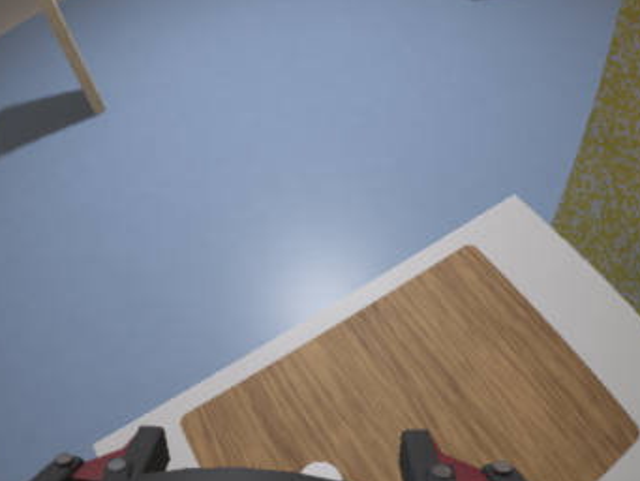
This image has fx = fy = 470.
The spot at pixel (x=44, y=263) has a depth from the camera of 1.43 meters.
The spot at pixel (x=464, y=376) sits 0.40 meters from the camera.
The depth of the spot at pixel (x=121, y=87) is 2.08 meters.
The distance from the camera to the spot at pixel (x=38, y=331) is 1.26 meters.
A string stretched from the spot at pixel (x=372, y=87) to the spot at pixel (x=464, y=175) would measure 0.58 meters.
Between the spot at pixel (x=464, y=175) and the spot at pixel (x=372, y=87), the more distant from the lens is the spot at pixel (x=372, y=87).
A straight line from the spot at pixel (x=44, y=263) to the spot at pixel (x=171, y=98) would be 0.90 meters long.
